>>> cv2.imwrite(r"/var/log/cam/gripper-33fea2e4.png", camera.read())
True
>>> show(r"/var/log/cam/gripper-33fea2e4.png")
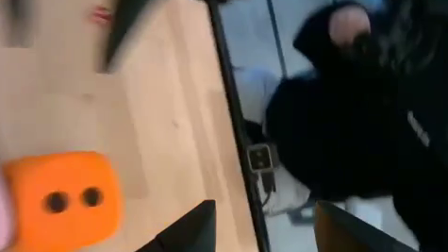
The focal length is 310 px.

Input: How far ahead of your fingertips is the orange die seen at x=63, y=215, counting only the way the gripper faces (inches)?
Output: approx. 4.8 inches
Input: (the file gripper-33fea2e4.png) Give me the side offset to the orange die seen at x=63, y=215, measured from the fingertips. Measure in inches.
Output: 5.9 inches to the left
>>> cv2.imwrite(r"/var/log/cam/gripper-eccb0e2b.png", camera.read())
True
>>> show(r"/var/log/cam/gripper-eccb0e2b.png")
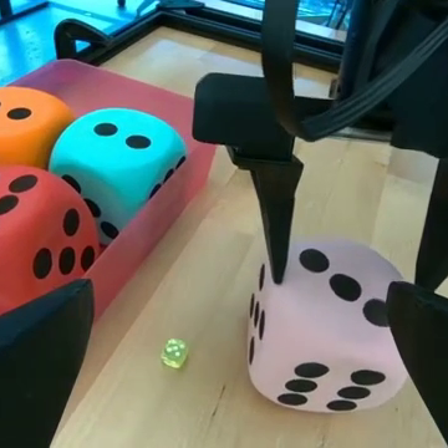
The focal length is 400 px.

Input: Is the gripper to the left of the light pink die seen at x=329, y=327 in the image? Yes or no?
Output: yes
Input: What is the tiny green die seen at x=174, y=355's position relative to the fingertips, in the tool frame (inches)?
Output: 1.0 inches to the left / 4.4 inches down / 4.8 inches forward
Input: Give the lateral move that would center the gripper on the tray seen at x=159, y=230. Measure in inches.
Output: 1.7 inches to the left
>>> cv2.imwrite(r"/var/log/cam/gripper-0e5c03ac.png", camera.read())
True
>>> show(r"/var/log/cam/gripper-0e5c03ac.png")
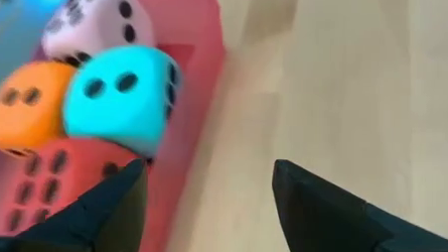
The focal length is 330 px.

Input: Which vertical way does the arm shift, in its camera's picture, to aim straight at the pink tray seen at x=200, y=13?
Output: up
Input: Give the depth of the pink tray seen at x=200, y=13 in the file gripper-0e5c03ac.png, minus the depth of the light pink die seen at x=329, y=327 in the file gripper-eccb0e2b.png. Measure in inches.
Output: 4.1 inches
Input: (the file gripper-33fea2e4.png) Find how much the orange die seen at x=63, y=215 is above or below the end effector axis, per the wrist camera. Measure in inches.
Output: 2.8 inches down
